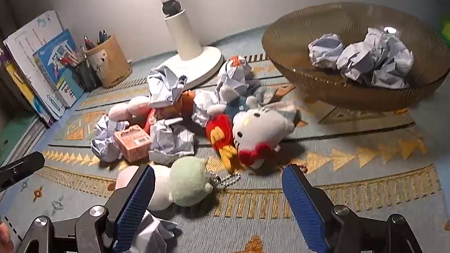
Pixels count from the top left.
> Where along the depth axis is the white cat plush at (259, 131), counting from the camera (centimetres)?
I'd say 19.3 cm.
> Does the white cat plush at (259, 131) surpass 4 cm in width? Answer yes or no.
Yes
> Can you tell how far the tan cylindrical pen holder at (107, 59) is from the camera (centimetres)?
48.3 cm, roughly.
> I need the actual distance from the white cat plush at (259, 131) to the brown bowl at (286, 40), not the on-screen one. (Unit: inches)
The distance is about 6.8 in.
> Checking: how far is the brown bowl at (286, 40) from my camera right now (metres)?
That's 0.296 m.
